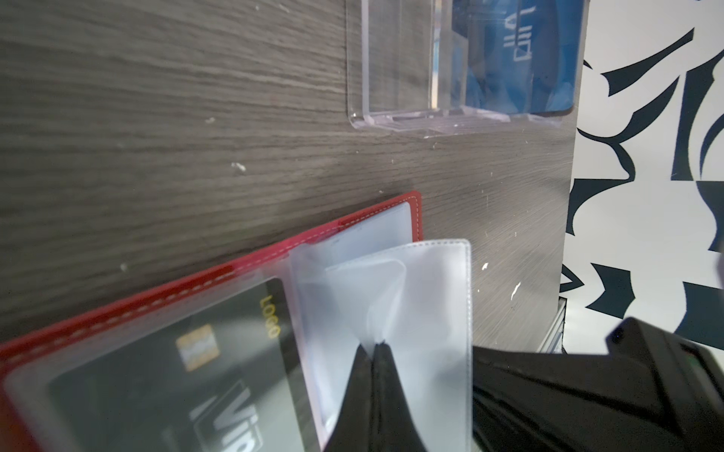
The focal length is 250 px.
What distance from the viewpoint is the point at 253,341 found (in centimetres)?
9.1

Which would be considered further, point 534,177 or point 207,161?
point 534,177

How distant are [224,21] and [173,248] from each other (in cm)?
6.7

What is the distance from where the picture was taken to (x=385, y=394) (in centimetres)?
6.8

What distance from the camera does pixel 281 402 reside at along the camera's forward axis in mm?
100

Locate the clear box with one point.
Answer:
(391, 78)

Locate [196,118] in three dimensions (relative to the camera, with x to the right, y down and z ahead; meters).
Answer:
(-0.052, -0.028, 0.076)

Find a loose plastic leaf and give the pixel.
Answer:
(431, 293)

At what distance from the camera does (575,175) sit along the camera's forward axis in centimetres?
53.8

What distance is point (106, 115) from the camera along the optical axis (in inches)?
2.49

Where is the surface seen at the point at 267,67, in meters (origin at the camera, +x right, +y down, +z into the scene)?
(-0.035, -0.049, 0.088)

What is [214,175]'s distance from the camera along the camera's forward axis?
0.266 ft

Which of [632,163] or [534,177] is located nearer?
[534,177]

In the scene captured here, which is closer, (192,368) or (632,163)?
(192,368)

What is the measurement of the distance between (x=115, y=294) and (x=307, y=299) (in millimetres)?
57

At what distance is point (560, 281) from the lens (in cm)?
59.7

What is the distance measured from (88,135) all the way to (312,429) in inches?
4.91

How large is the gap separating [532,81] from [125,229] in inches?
6.29

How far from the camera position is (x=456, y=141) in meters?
0.18
